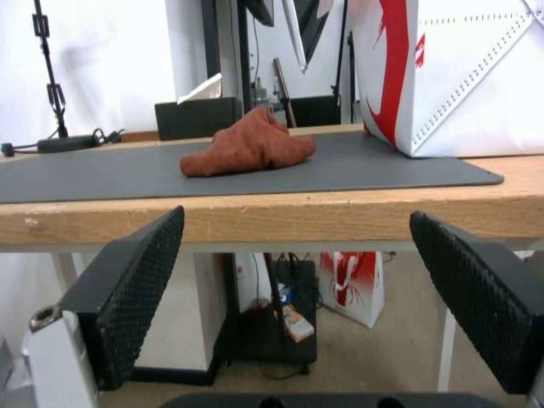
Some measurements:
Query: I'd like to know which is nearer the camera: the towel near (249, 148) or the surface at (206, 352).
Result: the towel near (249, 148)
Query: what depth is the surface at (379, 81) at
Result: approximately 39.4 cm
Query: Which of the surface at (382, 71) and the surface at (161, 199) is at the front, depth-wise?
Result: the surface at (161, 199)
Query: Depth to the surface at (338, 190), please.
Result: approximately 24.5 cm
